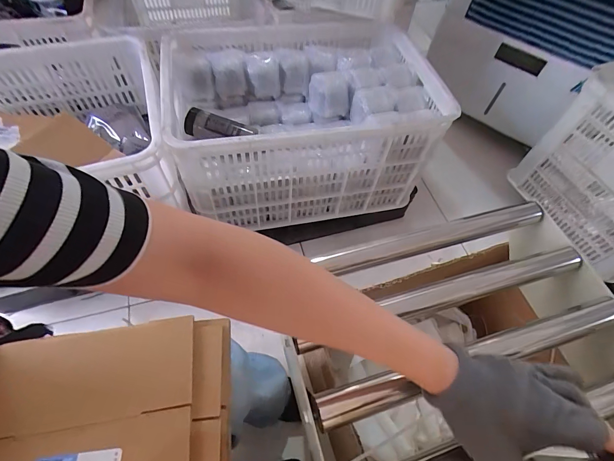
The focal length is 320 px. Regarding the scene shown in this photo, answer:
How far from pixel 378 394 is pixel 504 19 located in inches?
44.01

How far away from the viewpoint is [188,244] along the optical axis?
22.3cm

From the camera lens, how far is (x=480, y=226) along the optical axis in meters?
0.41

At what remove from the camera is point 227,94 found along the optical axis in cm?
84.8

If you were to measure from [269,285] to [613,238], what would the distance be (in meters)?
0.93

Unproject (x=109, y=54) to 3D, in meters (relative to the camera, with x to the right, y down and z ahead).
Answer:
(-0.455, -0.404, 0.744)

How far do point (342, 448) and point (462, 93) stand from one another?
3.660ft

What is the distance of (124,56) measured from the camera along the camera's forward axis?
74.9 cm

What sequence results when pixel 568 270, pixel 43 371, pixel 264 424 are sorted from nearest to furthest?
1. pixel 43 371
2. pixel 568 270
3. pixel 264 424

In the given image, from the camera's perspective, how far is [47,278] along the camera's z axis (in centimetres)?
17.2

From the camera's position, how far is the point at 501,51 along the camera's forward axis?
97.8 centimetres

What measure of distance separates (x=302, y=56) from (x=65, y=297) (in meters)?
0.84

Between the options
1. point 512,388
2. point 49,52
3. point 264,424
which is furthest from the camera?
point 49,52

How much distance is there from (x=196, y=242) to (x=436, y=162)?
93.7 cm

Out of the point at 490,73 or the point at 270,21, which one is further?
the point at 490,73

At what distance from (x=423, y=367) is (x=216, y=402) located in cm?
20.4

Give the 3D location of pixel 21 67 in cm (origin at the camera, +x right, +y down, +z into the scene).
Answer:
(-63.5, -36.2, 72.0)

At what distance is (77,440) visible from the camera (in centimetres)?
29.8

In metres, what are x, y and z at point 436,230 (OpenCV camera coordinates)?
(0.160, 0.000, 0.397)

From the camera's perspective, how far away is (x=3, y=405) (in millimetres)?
314

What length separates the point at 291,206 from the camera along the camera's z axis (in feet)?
2.64

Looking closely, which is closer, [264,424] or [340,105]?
[264,424]
